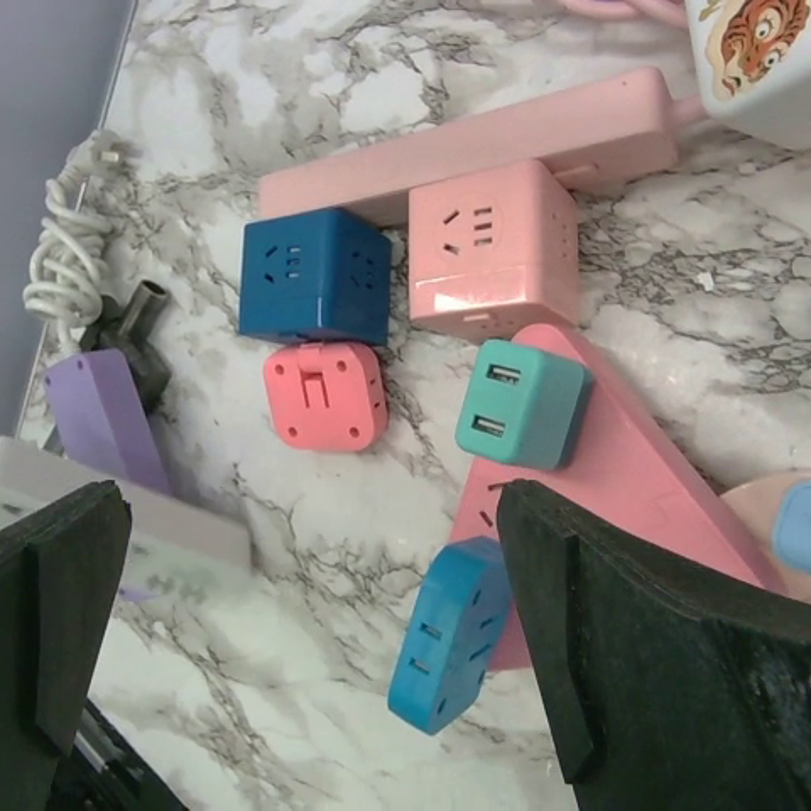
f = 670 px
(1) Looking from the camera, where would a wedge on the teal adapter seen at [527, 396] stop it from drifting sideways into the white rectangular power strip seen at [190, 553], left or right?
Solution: Left
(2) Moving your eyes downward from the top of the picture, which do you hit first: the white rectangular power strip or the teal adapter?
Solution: The teal adapter
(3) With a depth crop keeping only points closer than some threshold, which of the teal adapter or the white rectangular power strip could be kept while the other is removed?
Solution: The teal adapter
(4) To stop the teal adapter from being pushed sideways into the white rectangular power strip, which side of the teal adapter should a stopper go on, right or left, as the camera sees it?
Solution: Left
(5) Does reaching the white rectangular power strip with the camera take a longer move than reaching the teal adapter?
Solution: Yes
